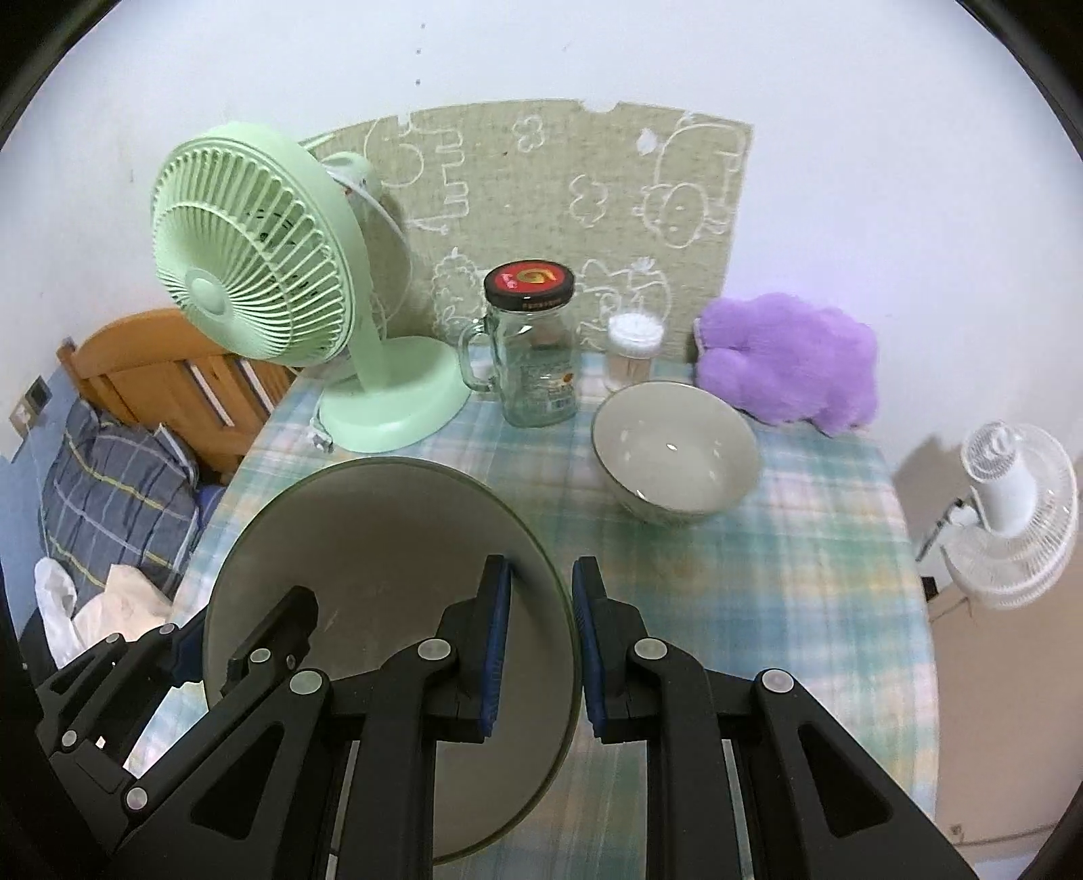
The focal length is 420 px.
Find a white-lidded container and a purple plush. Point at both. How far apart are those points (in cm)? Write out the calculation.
White-lidded container: at (633, 337), depth ~ 36.1 cm
Purple plush: at (780, 359), depth ~ 34.4 cm
Offset in the image plane ~ 14.6 cm
Depth offset = 36.1 - 34.4 = 1.7 cm
Total distance = sqrt(offset in the image plane**2 + depth offset**2) = sqrt(14.6**2 + 1.7**2) = 14.7 cm
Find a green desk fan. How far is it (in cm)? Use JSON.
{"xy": [261, 254], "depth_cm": 17.7}
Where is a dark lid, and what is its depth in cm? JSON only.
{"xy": [524, 286], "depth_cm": 29.4}
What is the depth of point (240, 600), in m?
0.113
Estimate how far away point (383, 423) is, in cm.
37.8
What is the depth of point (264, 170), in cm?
14.5
